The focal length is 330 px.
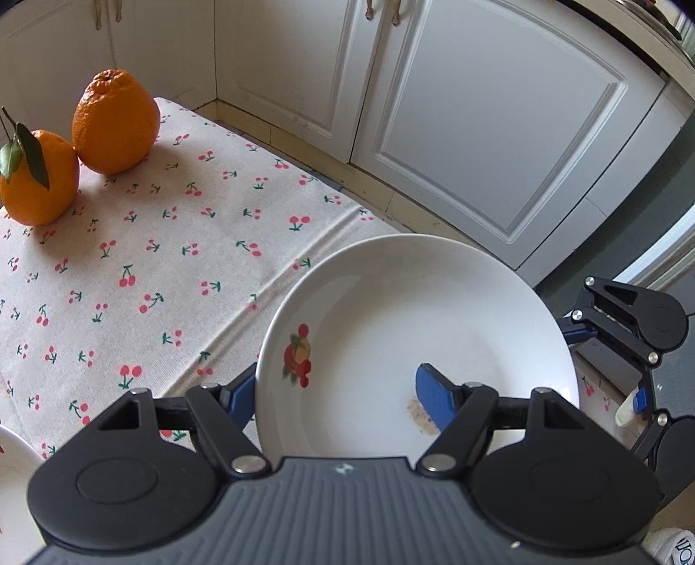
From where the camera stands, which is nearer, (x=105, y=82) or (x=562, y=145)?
(x=105, y=82)

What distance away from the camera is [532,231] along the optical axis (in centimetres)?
70.9

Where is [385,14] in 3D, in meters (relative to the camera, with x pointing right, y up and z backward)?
(0.091, 0.606, -0.510)

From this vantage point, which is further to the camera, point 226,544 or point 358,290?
point 358,290

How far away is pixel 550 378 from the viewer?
15.6cm

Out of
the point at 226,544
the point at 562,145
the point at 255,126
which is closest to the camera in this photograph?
the point at 226,544

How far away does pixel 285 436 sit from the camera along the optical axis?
12.7 cm

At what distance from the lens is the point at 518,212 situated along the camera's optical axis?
2.288 ft

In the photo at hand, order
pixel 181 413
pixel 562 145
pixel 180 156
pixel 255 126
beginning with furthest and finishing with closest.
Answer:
pixel 255 126, pixel 562 145, pixel 180 156, pixel 181 413

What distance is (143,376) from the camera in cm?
15.0

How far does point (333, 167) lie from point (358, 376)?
917 mm

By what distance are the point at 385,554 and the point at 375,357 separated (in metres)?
0.126

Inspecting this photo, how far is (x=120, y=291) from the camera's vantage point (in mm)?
170

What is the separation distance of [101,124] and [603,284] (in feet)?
1.224

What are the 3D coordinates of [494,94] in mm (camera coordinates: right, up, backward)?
(312, 411, -526)

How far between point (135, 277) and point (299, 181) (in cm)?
14.1

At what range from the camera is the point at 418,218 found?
91.2cm

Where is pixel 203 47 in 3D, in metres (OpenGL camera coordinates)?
(-0.478, 0.828, -0.783)

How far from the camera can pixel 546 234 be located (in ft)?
2.246

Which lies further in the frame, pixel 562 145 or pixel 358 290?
pixel 562 145

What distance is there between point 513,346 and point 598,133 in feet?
1.947

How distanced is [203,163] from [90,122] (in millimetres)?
107

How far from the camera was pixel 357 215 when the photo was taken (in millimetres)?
232
